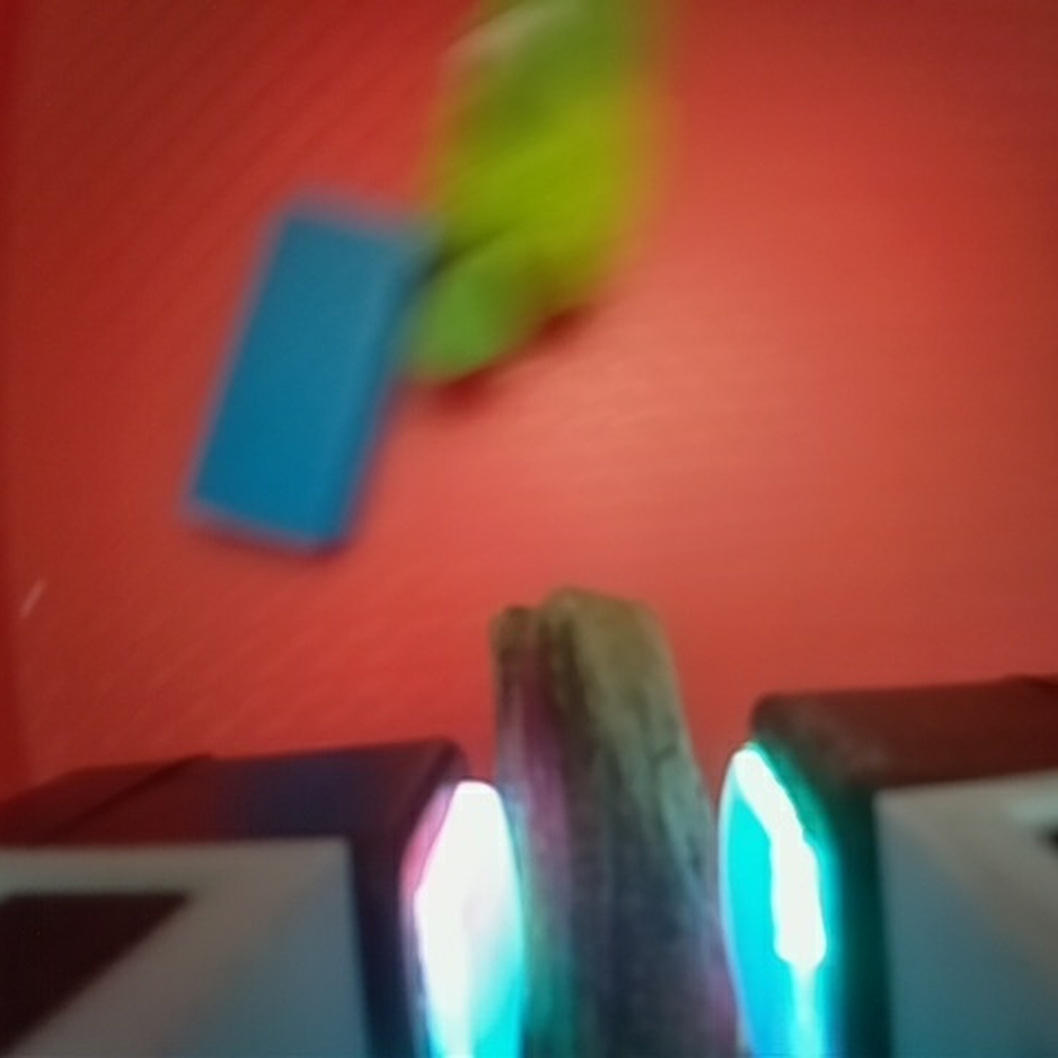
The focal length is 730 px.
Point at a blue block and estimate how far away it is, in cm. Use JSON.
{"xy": [300, 402], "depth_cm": 13.0}
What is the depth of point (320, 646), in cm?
14.7
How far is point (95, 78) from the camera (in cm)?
14.1
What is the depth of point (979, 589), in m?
0.160
